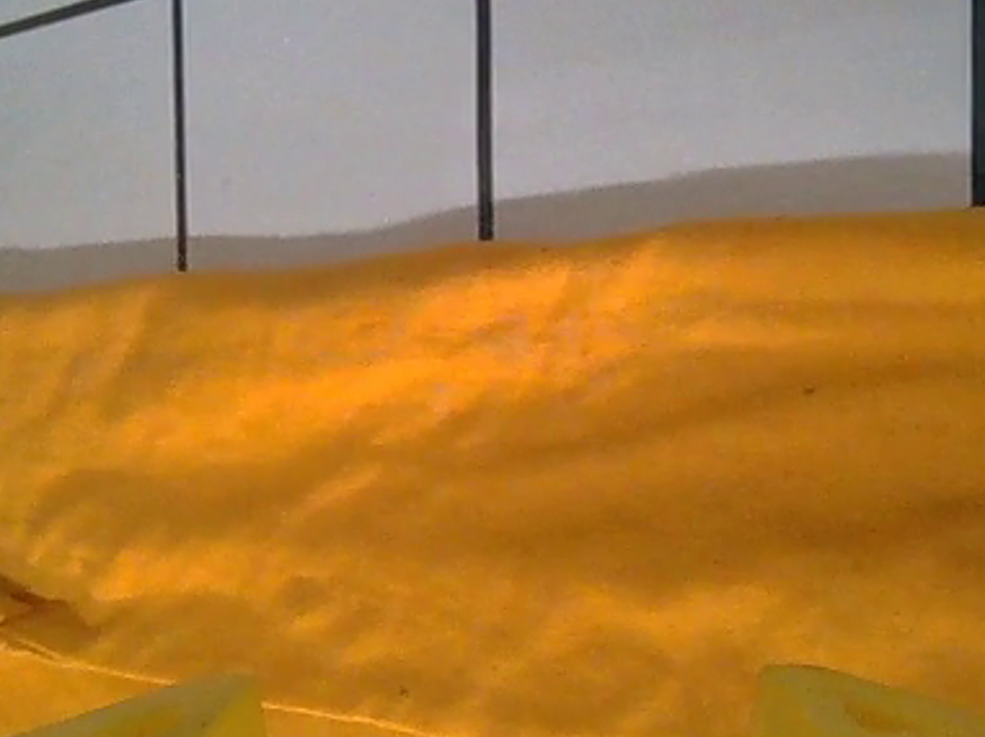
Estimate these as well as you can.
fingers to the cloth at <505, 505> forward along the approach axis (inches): 4
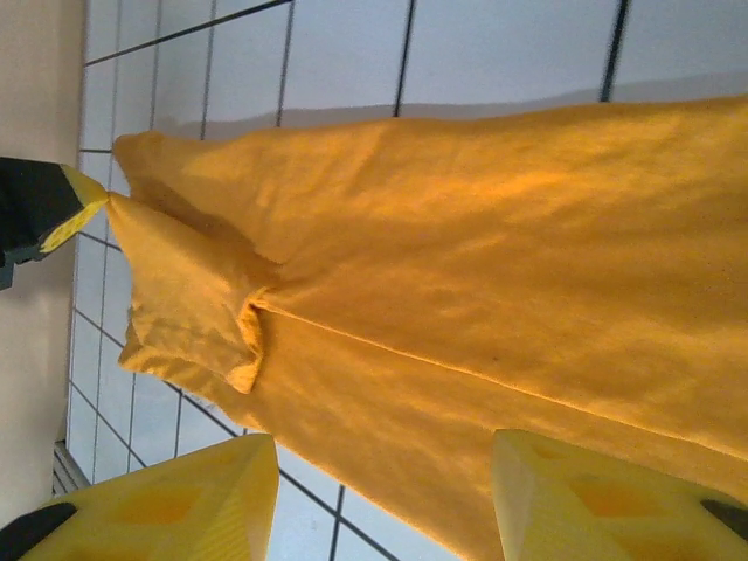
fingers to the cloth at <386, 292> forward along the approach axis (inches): 5
